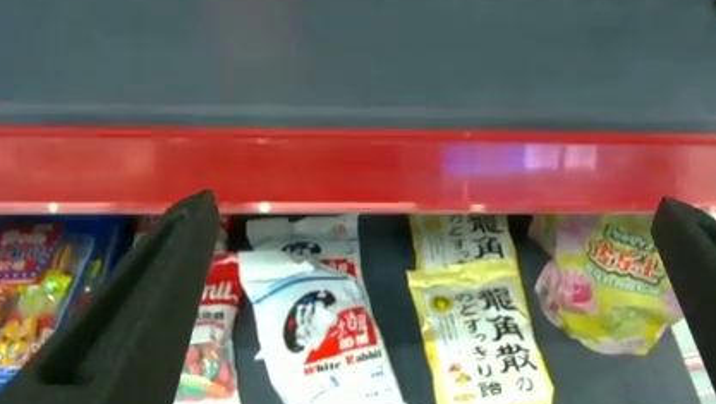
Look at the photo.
the point at x=54, y=98 camera depth = 262 mm.
camera-to-point at x=16, y=174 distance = 258 mm.
less depth (the point at x=404, y=334 vs the point at x=81, y=171) = The point at x=81, y=171.
Euclidean the point at x=16, y=174–the point at x=100, y=42 = 78 mm.
